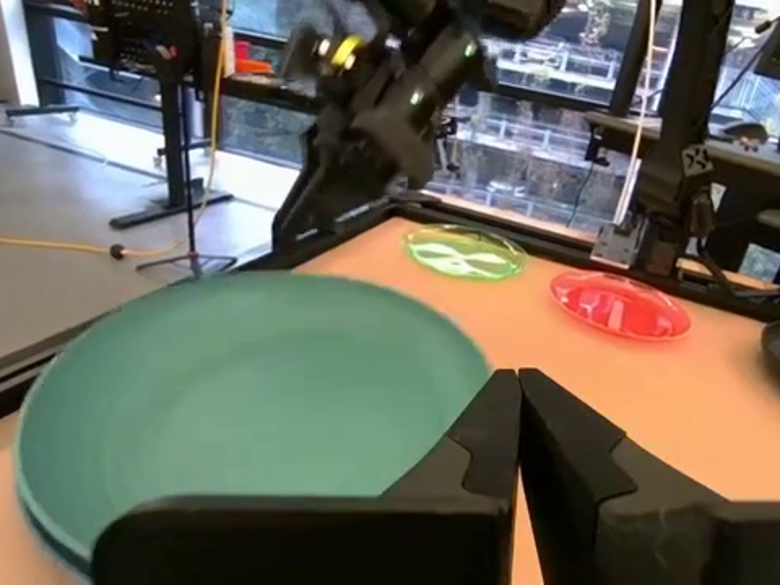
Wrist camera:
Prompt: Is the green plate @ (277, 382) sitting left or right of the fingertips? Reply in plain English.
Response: To line up with the green plate @ (277, 382), the gripper must shift left.

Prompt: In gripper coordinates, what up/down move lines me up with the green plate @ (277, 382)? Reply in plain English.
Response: The up/down move of the end effector in its own frame that lines it up with the green plate @ (277, 382) is 11.9 centimeters down.

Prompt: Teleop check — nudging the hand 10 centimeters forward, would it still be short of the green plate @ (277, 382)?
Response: yes

